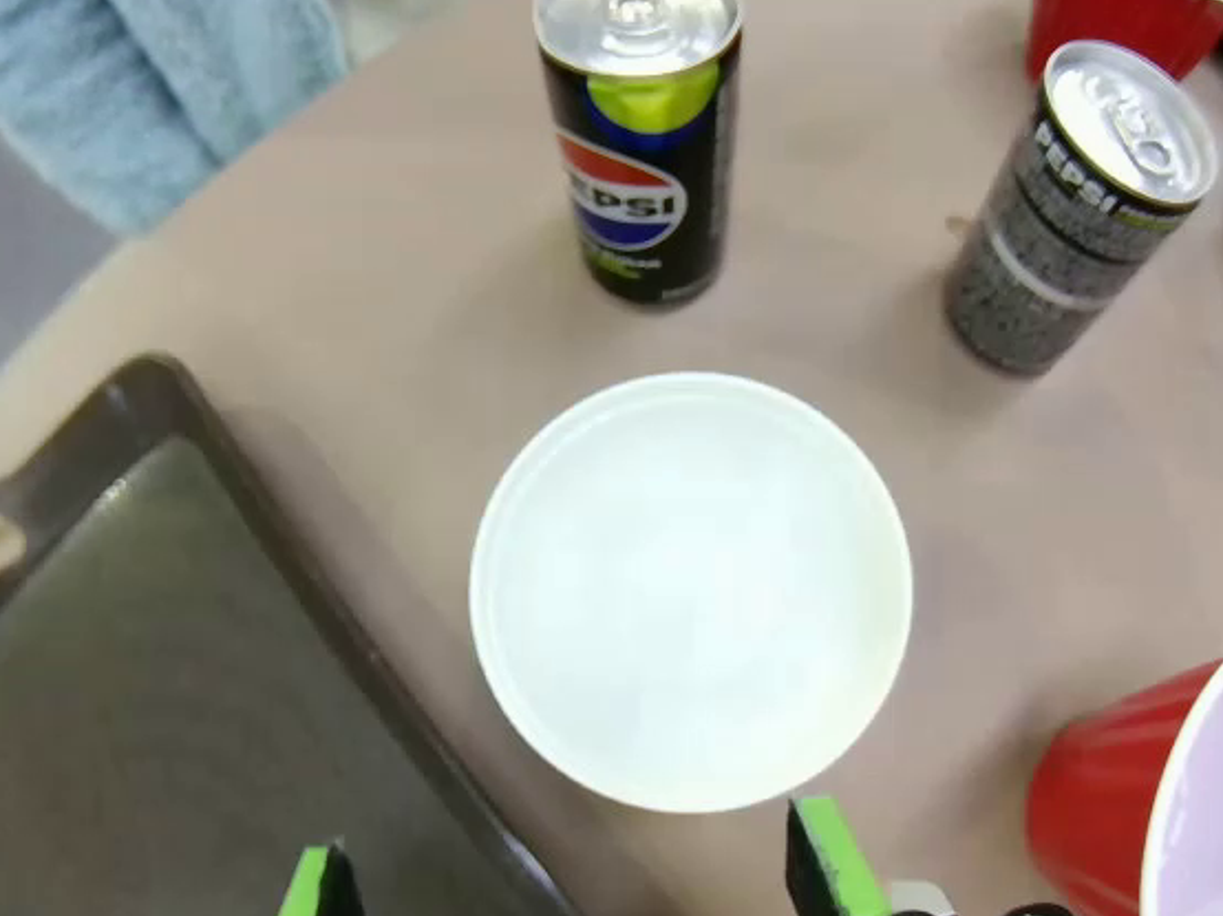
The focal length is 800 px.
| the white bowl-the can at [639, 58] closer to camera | The can |
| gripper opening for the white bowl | 11.1 centimetres |
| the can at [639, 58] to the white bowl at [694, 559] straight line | 12.6 centimetres |
